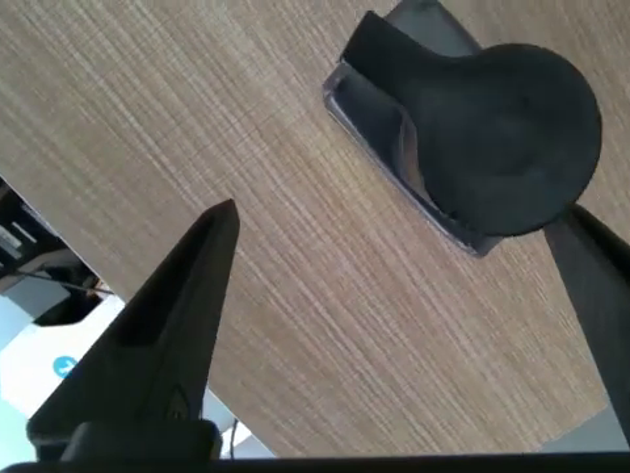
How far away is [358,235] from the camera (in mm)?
198

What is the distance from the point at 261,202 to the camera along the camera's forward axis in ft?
0.647

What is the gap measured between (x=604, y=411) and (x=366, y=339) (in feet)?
0.445

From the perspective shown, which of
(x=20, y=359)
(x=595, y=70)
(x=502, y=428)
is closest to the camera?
(x=595, y=70)

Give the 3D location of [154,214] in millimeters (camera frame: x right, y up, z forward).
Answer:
(-72, 10, 201)

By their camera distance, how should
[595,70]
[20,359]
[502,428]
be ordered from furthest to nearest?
[20,359], [502,428], [595,70]

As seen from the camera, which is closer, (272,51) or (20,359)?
(272,51)

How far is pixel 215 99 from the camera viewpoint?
188 mm

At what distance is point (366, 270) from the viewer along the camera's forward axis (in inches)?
7.94

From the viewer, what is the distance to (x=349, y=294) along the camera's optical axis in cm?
20.5

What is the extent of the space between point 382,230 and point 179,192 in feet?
0.306

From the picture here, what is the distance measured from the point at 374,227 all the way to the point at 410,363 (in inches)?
2.82

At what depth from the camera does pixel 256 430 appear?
225 mm

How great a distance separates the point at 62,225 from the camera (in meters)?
0.204

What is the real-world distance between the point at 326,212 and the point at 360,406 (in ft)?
0.335

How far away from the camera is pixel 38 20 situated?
185 millimetres

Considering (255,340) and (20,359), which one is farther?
(20,359)

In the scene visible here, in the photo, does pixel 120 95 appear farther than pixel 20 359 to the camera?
No

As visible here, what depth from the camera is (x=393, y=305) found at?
0.205 m

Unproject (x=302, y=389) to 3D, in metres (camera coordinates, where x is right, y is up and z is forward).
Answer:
(-0.006, -0.077, 0.218)

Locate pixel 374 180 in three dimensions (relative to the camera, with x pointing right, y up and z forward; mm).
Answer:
(27, 25, 192)

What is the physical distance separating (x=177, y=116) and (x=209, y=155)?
2.1 cm

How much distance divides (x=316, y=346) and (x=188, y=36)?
0.493 feet
